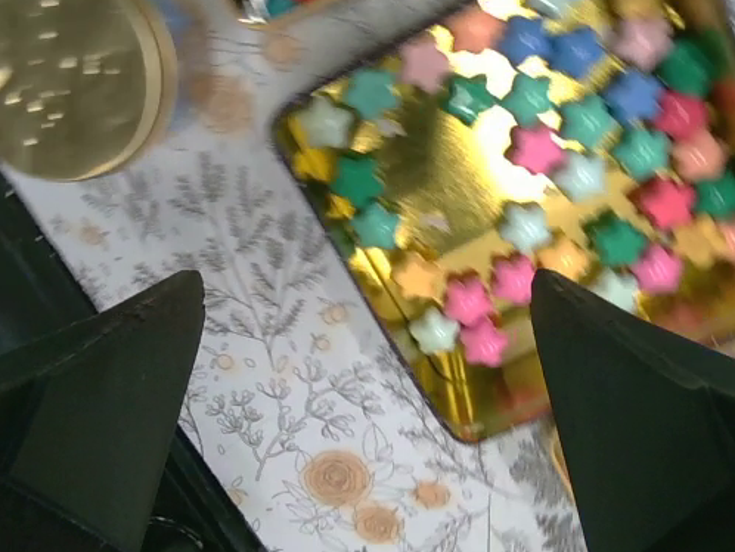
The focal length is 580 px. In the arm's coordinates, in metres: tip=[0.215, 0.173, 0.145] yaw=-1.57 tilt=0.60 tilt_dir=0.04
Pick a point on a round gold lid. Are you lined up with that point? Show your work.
Round gold lid: pixel (49, 68)
Where the gripper would land if lowered vertically: (377, 180)
Offset right in the picture ~ -0.114 m
Offset up in the picture ~ 0.052 m
Picture right, in the arm's axes = (cos(yaw), sin(yaw)) = (cos(-1.57), sin(-1.57)) = (0.001, -1.000)
Picture up, in the arm's axes = (-sin(yaw), cos(yaw)) = (1.000, 0.001)
Move = offset right * picture right + offset up * picture up = -0.114 * (0.001, -1.000) + 0.052 * (1.000, 0.001) = (0.052, 0.114) m
Target = tip + move = (0.215, 0.173) + (0.052, 0.114) = (0.267, 0.287) m
Distance to move = sqrt(0.052**2 + 0.114**2) = 0.125 m
Lined up (within 0.02 m)? 0.125 >= 0.02, so no
